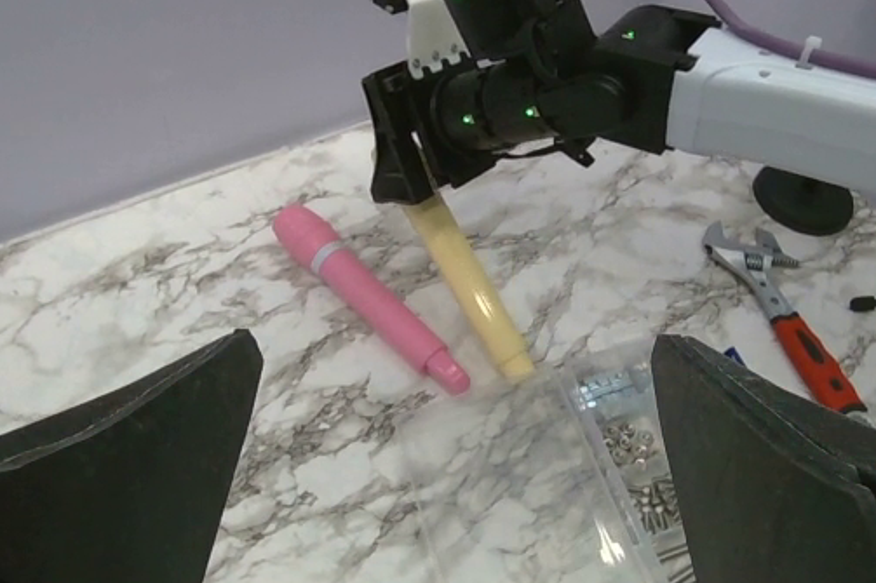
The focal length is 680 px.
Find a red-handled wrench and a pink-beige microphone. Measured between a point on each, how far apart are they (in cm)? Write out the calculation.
Red-handled wrench: at (749, 261), depth ≈ 67.9 cm
Pink-beige microphone: at (312, 242), depth ≈ 59.9 cm
Offset in the image plane ≈ 41.6 cm
Depth offset = 67.9 − 59.9 = 8.0 cm
Total distance = √(offset in the image plane² + depth offset²) = √(41.6² + 8.0²) = 42.4 cm
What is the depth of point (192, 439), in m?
0.116
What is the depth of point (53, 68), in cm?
54.1
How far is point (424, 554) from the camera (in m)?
0.484
